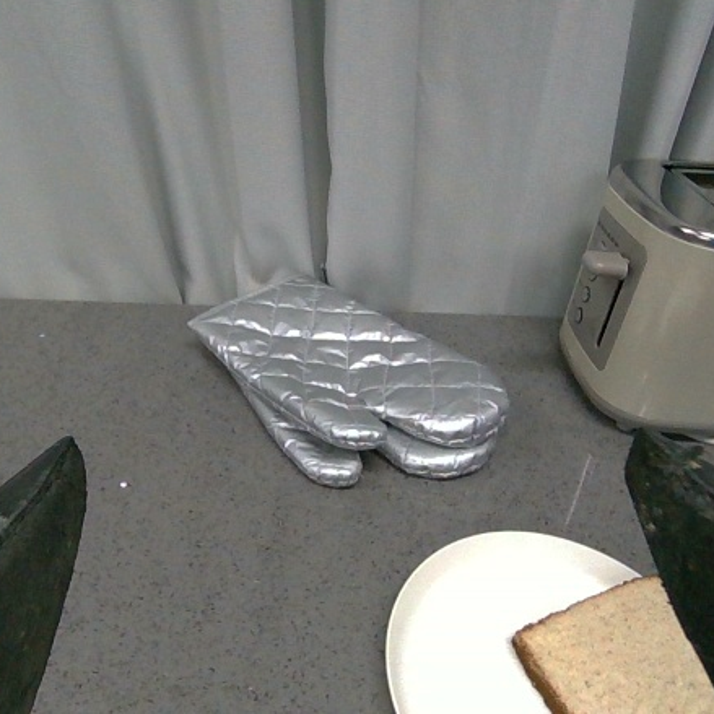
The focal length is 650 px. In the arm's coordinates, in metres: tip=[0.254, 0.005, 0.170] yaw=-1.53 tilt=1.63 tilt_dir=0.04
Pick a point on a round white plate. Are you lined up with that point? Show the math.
Round white plate: at (488, 584)
Going straight down, the gripper lands: below the picture
Error right in the picture ≈ 0.126 m
Error up in the picture ≈ 0.209 m
Picture right, in the arm's axes = (cos(yaw), sin(yaw)) = (cos(-1.53), sin(-1.53)) = (0.041, -0.999)
Picture up, in the arm's axes = (-sin(yaw), cos(yaw)) = (0.999, 0.041)
Move = error right × picture right + error up × picture up = 0.126 × (0.041, -0.999) + 0.209 × (0.999, 0.041) = (0.214, -0.117) m
New position = tip + move = (0.254, 0.005) + (0.214, -0.117) = (0.468, -0.112) m
Distance to move = √(0.214² + (-0.117)²) = 0.244 m
Lined up (within 0.02 m)? 0.244 ≥ 0.02, so no
